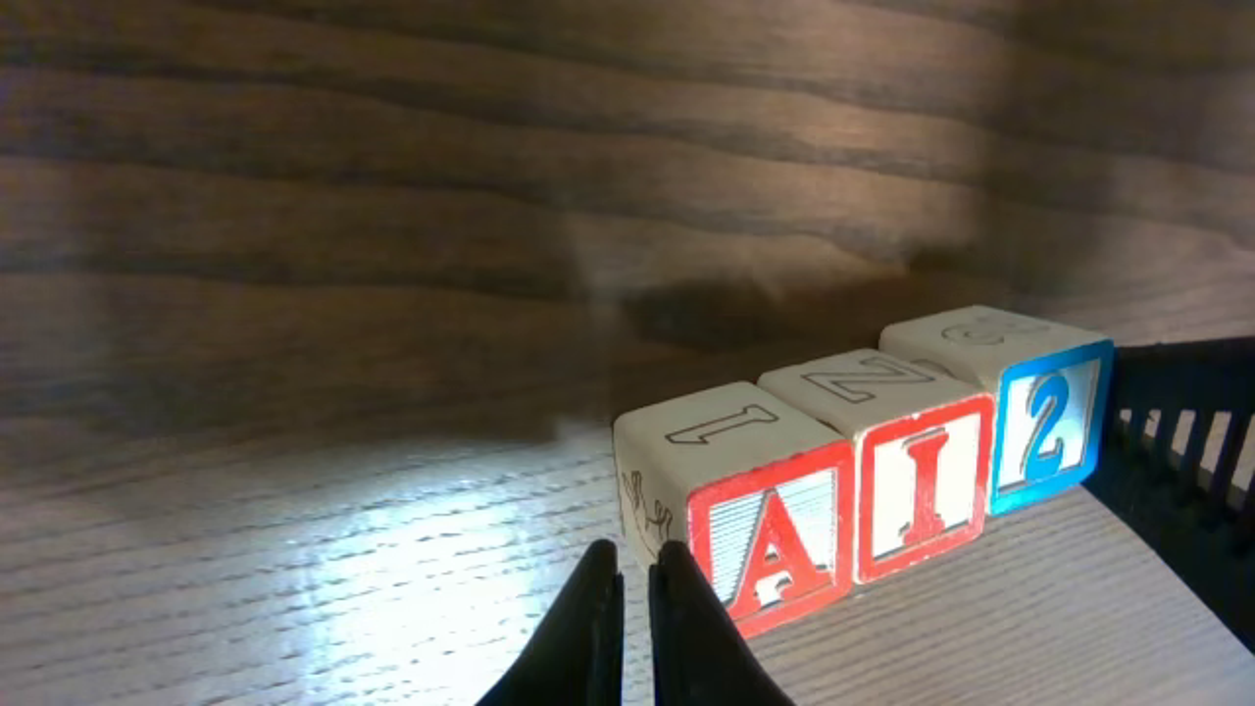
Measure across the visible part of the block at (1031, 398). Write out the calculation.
Real span ≈ 4.0 cm
Endpoints: (970, 307), (1085, 477)
Span in the image = √((1085 - 970)² + (477 - 307)²) = 205 px
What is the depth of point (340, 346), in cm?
9.5
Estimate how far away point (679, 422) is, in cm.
10.9
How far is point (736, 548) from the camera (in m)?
0.093
